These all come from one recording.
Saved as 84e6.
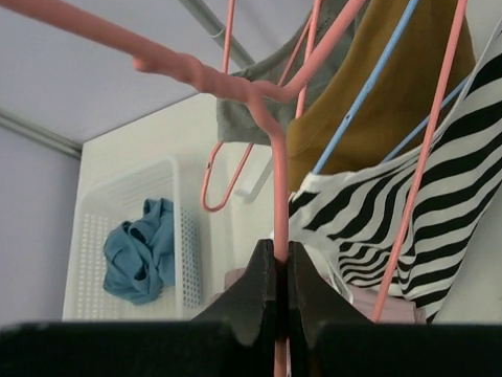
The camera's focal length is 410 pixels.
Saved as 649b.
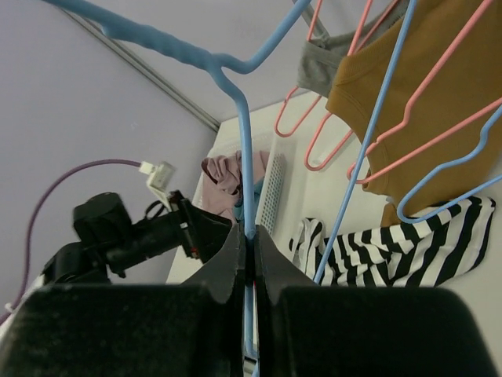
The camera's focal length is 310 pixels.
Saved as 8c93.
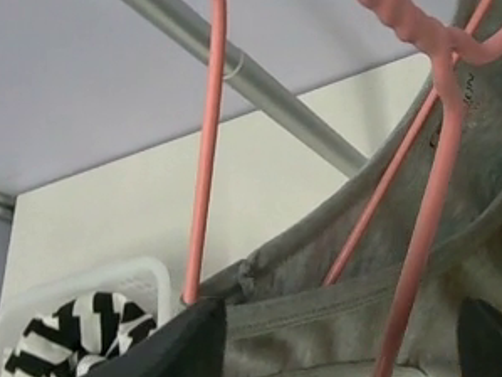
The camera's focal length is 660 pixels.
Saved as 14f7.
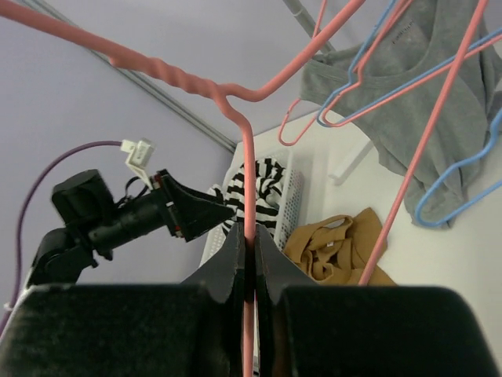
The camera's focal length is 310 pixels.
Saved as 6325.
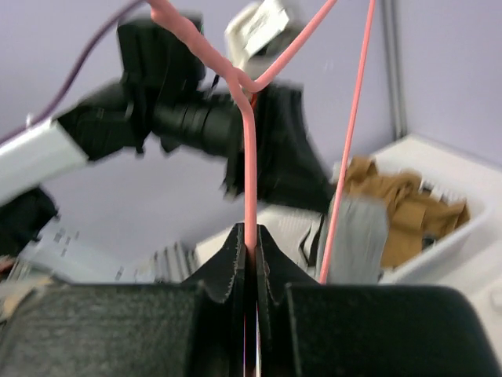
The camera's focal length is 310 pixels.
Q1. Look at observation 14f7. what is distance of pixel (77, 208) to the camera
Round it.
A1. About 41 centimeters

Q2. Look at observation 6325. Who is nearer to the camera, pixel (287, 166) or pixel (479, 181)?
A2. Pixel (287, 166)

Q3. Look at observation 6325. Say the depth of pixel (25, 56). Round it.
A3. About 56 centimeters

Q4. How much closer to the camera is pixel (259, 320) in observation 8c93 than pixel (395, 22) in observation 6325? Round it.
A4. 54 centimeters

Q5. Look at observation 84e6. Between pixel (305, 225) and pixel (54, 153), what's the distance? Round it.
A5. About 97 centimeters

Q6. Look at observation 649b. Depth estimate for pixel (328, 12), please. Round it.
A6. About 68 centimeters

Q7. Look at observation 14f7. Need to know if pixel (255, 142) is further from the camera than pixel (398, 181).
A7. Yes

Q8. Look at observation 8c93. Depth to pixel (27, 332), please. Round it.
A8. About 66 centimeters

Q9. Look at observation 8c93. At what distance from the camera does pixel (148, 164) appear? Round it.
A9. About 87 centimeters

